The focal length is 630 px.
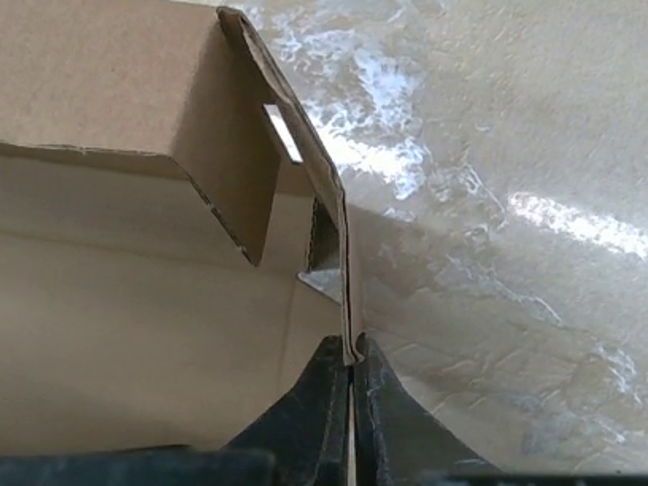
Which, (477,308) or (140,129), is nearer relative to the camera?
(140,129)

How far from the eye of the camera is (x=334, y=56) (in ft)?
0.773

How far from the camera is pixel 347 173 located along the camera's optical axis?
0.754 ft

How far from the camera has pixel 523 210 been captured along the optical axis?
0.208 m

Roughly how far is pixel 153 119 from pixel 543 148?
145 mm

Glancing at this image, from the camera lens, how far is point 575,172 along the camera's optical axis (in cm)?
20.4

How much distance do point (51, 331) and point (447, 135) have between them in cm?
16.5

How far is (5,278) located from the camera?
0.810 ft

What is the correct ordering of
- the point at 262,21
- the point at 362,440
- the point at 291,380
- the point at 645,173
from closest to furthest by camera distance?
the point at 362,440 < the point at 645,173 < the point at 291,380 < the point at 262,21

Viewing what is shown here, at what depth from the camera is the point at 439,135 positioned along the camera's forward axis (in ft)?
0.722

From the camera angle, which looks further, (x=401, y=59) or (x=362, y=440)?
(x=401, y=59)

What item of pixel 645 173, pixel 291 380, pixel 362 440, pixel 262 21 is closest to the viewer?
pixel 362 440

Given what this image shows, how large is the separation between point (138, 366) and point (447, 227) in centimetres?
12.4

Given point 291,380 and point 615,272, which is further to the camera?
point 291,380

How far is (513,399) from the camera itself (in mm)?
203

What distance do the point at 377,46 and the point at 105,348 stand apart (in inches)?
5.95

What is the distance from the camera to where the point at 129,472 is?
0.034 m

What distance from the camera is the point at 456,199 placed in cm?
21.6

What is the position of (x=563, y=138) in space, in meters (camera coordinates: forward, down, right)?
(0.206, -0.035, 0.080)

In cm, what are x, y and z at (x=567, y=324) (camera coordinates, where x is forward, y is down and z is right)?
(20.0, 2.7, 8.0)

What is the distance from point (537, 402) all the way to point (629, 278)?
0.050m

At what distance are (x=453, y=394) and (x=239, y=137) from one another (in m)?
0.121

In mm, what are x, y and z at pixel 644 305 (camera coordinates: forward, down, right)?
(193, 20, 102)
